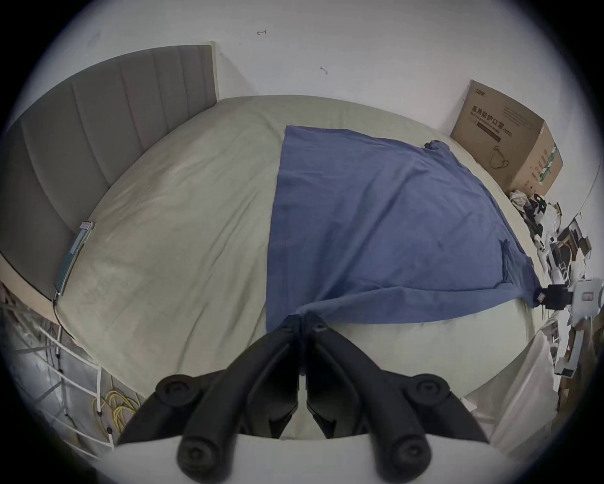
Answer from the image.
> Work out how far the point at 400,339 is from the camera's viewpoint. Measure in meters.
0.148 m.
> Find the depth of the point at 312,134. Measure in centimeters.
38.6 cm.
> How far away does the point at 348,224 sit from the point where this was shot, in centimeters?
22.3 cm.
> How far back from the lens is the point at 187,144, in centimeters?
35.2 cm.
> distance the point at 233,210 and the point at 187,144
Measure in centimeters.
32.1 cm.
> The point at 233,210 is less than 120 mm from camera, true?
No.
